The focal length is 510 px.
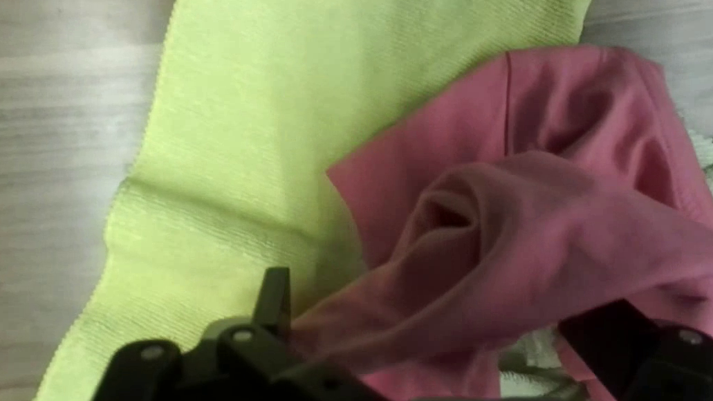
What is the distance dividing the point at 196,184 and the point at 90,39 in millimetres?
73

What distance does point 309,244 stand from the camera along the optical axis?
0.215m

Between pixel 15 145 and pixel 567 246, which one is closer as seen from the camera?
pixel 567 246

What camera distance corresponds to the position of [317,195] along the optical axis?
0.715 feet

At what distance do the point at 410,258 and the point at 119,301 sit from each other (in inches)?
5.16

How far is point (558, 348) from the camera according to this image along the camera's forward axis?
0.219 m

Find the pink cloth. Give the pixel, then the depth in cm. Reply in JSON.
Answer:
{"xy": [564, 228], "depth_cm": 14.6}

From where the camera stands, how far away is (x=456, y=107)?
0.205m

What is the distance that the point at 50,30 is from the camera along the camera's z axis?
0.665 ft

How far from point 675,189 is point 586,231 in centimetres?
8.7

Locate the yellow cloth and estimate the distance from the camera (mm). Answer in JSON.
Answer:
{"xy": [273, 123], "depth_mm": 211}

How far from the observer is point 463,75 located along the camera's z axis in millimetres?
207

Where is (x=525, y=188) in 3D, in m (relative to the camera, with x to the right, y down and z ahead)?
(0.052, -0.004, 0.159)

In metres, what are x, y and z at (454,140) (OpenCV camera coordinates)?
(0.039, -0.024, 0.206)

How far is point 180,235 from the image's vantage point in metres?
0.197

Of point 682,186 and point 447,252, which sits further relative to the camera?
point 682,186

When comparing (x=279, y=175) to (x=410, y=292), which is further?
(x=279, y=175)

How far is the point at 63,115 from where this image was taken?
0.208 m

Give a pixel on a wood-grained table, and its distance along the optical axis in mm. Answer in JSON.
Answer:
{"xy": [12, 241], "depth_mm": 214}

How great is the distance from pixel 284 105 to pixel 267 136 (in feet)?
0.048
